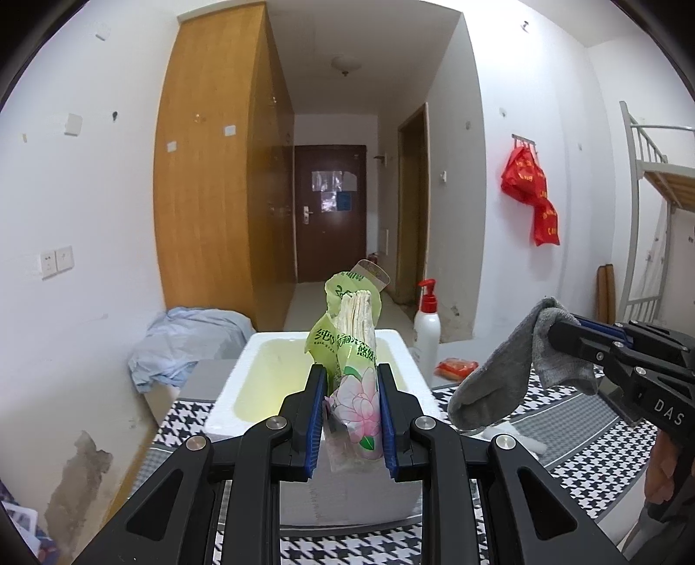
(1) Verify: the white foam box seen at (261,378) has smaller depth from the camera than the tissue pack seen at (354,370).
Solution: no
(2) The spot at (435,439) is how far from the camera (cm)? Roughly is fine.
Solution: 7
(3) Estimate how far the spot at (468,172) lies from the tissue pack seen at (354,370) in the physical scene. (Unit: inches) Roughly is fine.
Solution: 66
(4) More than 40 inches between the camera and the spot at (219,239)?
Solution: yes
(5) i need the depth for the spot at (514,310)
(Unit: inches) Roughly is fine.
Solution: 59
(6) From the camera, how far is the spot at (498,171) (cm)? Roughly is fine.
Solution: 120
